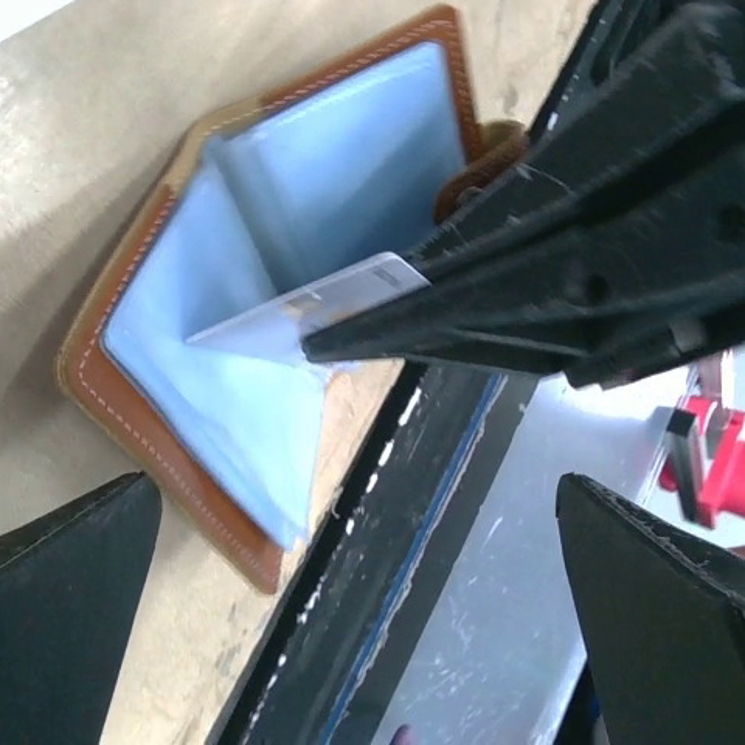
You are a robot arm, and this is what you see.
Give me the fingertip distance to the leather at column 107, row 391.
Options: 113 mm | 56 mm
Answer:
56 mm
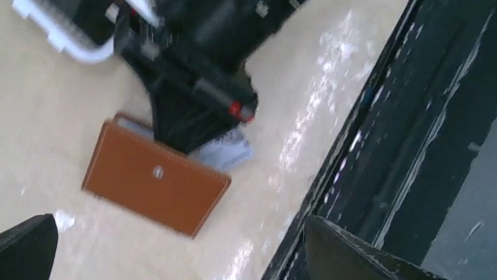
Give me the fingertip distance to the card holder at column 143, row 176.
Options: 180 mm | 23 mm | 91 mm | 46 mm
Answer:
180 mm
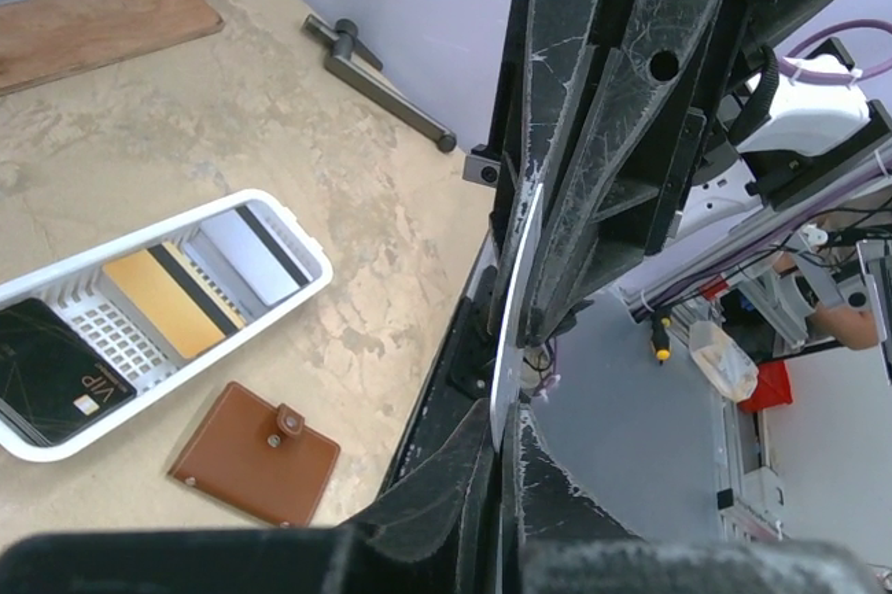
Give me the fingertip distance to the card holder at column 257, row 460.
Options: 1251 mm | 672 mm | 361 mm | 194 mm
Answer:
361 mm
